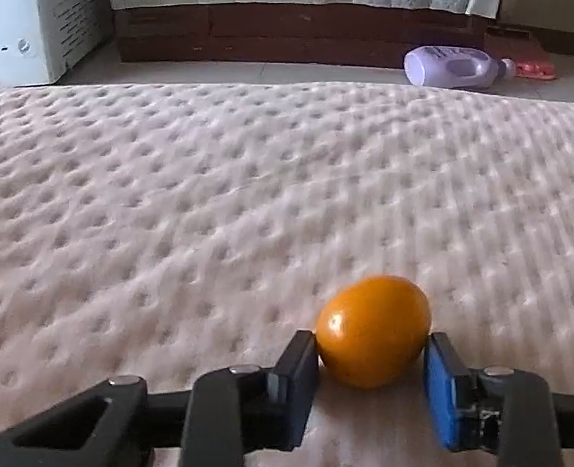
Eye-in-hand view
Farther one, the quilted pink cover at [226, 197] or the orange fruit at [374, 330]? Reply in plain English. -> Comparing the quilted pink cover at [226, 197] with the orange fruit at [374, 330], the object at greater depth is the quilted pink cover.
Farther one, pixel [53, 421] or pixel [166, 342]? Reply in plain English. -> Comparing pixel [53, 421] with pixel [166, 342], the object at greater depth is pixel [166, 342].
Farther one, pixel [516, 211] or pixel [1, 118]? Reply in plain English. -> Comparing pixel [516, 211] with pixel [1, 118], the object at greater depth is pixel [1, 118].
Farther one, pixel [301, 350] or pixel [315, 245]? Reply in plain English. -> Comparing pixel [301, 350] with pixel [315, 245], the object at greater depth is pixel [315, 245].
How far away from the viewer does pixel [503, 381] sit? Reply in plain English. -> From the lens, pixel [503, 381] is about 10.0 cm away.
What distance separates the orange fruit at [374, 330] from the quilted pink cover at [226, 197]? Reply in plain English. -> From the orange fruit at [374, 330] to the quilted pink cover at [226, 197] it is 12.4 cm.
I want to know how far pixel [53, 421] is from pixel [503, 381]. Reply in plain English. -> The distance separating pixel [53, 421] and pixel [503, 381] is roughly 8.5 cm.
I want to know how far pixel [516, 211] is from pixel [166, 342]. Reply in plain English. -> The direct distance between pixel [516, 211] and pixel [166, 342] works out to 16.3 cm.
